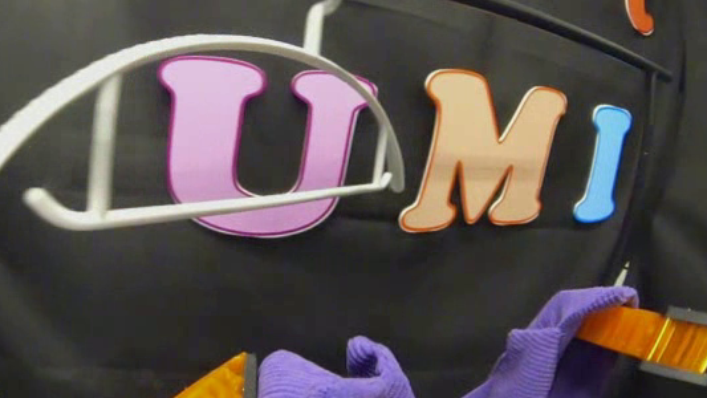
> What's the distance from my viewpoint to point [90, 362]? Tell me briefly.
Point [90, 362] is at a depth of 54.7 cm.
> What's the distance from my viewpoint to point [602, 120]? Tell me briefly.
Point [602, 120] is at a depth of 72.7 cm.
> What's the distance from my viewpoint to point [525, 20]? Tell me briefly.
Point [525, 20] is at a depth of 30.2 cm.
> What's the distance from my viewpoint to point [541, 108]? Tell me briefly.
Point [541, 108] is at a depth of 67.4 cm.
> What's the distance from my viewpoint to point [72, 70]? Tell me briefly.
Point [72, 70] is at a depth of 45.0 cm.
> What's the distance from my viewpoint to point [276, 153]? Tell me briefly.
Point [276, 153] is at a depth of 59.8 cm.
